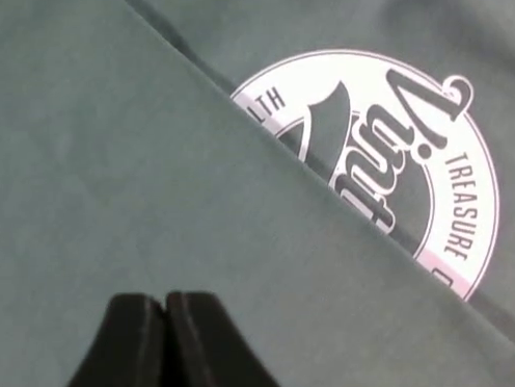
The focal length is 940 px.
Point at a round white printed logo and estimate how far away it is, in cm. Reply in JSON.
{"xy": [382, 162], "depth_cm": 25.5}
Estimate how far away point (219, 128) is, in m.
0.261
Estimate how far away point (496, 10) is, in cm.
25.3
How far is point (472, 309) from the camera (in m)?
0.251
